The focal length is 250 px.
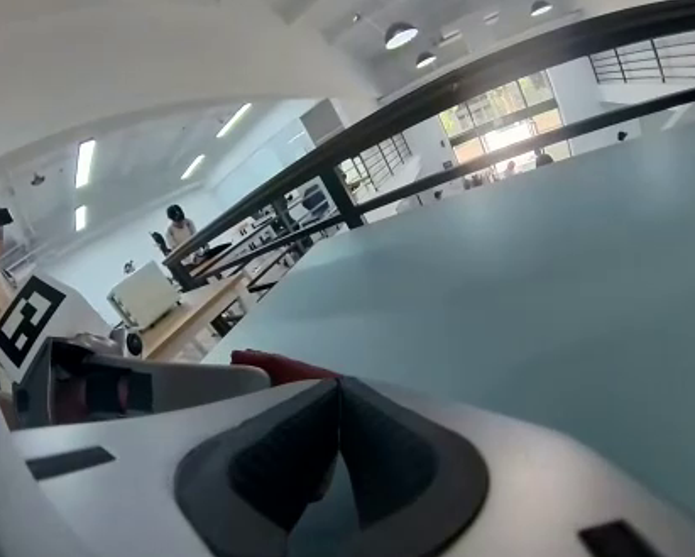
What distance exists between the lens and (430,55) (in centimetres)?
440.5

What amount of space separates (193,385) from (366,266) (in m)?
0.376

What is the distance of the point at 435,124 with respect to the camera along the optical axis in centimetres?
584.1

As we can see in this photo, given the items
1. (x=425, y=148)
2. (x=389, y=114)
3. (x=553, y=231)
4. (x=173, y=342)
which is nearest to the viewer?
(x=553, y=231)

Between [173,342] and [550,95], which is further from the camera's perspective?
[550,95]

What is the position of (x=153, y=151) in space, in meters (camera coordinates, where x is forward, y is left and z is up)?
(3.755, 3.745, 2.343)

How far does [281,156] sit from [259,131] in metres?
0.768

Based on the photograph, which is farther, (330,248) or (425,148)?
(425,148)

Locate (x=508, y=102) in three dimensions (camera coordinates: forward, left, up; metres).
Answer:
(4.680, -3.942, 4.129)

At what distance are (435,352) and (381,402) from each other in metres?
0.156

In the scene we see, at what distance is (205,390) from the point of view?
0.114 meters

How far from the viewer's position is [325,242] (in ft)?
2.452

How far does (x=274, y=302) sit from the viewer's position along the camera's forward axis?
1.760 ft

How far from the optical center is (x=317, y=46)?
3522mm

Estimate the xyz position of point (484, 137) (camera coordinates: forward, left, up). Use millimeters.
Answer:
(5439, -3536, 3494)

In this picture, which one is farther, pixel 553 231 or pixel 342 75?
pixel 342 75

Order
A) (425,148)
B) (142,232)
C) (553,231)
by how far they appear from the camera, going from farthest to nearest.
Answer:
(425,148), (142,232), (553,231)

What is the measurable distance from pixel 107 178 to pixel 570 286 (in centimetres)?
594.7

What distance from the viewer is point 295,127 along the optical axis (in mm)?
4635

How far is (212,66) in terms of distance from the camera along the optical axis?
1.929 meters

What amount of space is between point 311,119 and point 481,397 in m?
5.674

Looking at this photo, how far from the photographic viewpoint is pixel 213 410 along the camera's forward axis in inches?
3.17

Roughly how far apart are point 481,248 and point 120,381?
15.32 inches
